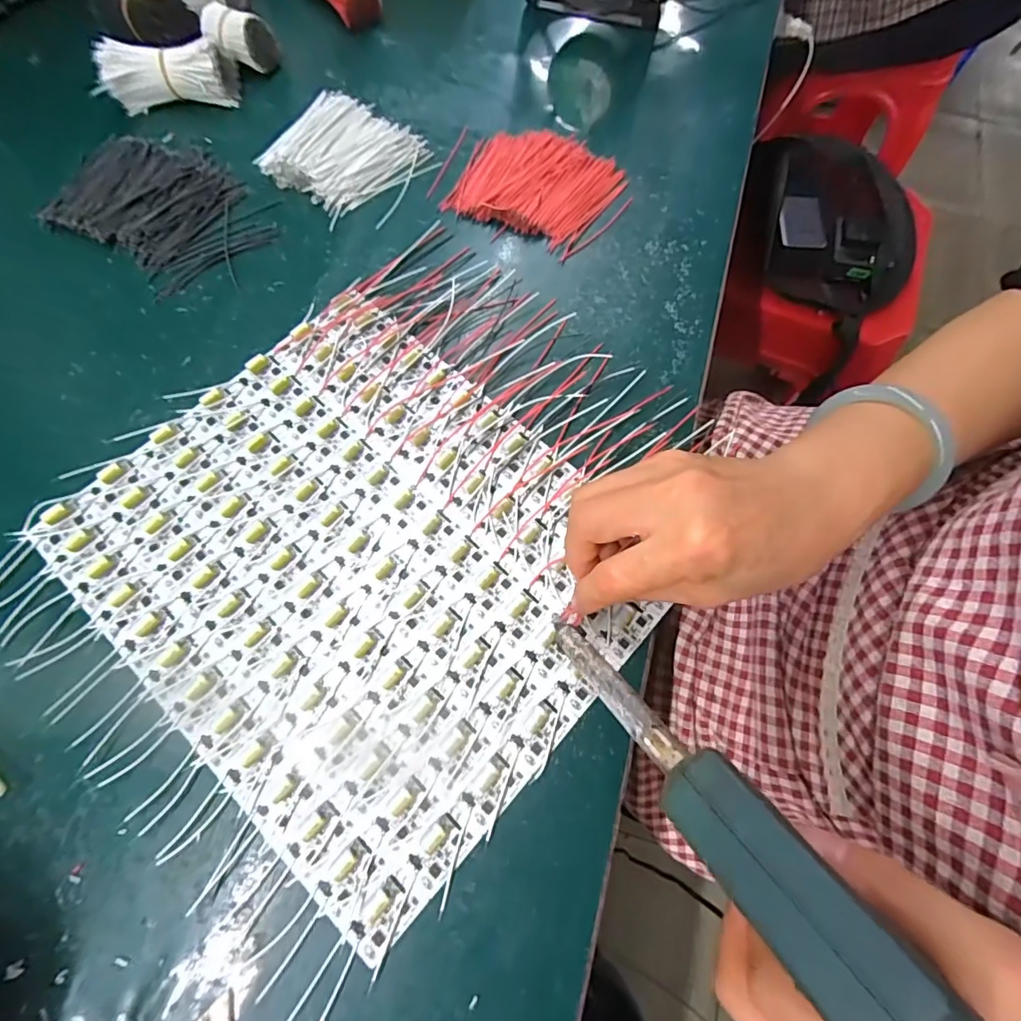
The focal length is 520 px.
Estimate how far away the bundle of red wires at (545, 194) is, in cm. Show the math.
Opposite edges: (471, 154), (607, 209)
Physical span ≈ 10.6 cm
Span in pixels = sqrt((607 - 471)^2 + (209 - 154)^2) = 147 px
Distance from the camera = focal length * physical span / span in pixels = 520 * 10.6 / 147 = 37.5 cm
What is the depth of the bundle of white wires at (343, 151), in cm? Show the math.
Opposite edges: (296, 119), (397, 205)
Physical span ≈ 9.9 cm
Span in pixels = sqrt((397 - 296)^2 + (205 - 119)^2) = 133 px
Distance from the camera = focal length * physical span / span in pixels = 520 * 9.9 / 133 = 38.7 cm
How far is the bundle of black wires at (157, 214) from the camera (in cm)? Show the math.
Opposite edges: (99, 144), (264, 245)
Physical span ≈ 13.8 cm
Span in pixels = sqrt((264 - 99)^2 + (245 - 144)^2) = 193 px
Distance from the camera = focal length * physical span / span in pixels = 520 * 13.8 / 193 = 37.2 cm
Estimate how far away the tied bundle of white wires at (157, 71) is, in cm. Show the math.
Opposite edges: (97, 79), (240, 78)
Physical span ≈ 10.9 cm
Span in pixels = sqrt((240 - 97)^2 + (79 - 78)^2) = 143 px
Distance from the camera = focal length * physical span / span in pixels = 520 * 10.9 / 143 = 39.6 cm
